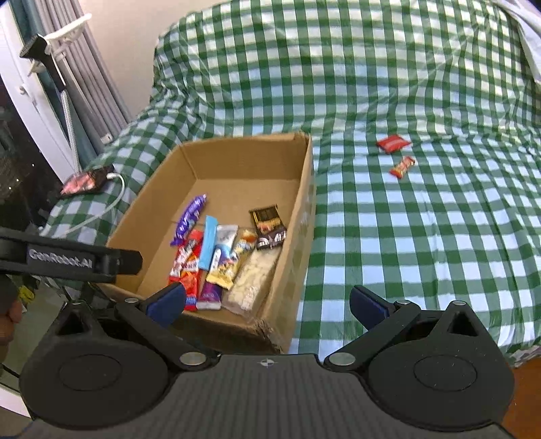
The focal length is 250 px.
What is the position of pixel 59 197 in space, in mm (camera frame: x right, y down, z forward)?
(-456, -62, 411)

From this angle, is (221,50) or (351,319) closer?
(351,319)

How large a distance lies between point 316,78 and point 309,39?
0.119 meters

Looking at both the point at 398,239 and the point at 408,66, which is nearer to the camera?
the point at 398,239

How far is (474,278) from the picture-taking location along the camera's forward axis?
0.292 meters

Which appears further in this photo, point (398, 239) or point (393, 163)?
point (393, 163)

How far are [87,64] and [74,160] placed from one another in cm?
43.8

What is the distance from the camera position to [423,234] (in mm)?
376

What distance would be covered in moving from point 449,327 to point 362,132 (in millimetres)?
628

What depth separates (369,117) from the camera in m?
0.598

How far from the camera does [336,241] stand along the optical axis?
41.1 centimetres

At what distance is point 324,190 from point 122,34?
102.4 cm

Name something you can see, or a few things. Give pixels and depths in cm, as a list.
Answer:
- red packet (394, 144): 53.4 cm
- small orange sweet (402, 167): 47.9 cm

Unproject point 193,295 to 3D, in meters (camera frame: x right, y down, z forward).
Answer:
(-0.110, 0.105, 0.355)

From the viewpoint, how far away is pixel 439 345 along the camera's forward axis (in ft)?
0.173

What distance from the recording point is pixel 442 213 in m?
0.391

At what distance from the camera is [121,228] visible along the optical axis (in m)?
0.367

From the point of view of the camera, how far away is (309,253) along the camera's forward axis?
1.309 feet
